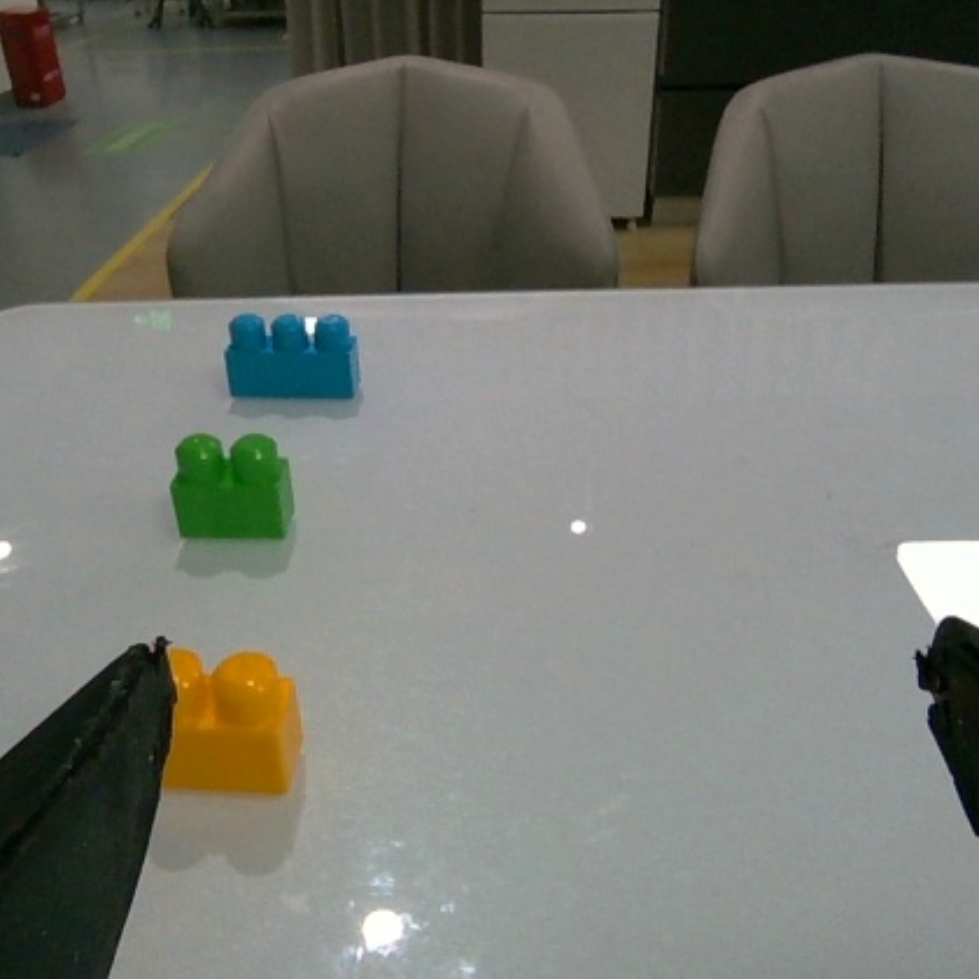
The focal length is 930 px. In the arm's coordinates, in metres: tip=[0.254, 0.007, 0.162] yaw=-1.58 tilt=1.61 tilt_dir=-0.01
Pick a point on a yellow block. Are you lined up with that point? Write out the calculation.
Yellow block: at (234, 721)
Spot straight below the gripper: below the picture
Gap right in the picture ≈ -0.087 m
Gap up in the picture ≈ 0.196 m
Picture right, in the arm's axes = (cos(yaw), sin(yaw)) = (cos(-1.58), sin(-1.58)) = (-0.009, -1.000)
Picture up, in the arm's axes = (-sin(yaw), cos(yaw)) = (1.000, -0.009)
Move = gap right × picture right + gap up × picture up = -0.087 × (-0.009, -1.000) + 0.196 × (1.000, -0.009) = (0.197, 0.085) m
Target = tip + move = (0.254, 0.007) + (0.197, 0.085) = (0.451, 0.092) m
Distance to move = √(0.197² + 0.085²) = 0.215 m
Lined up (within 0.02 m)? 0.215 ≥ 0.02, so no
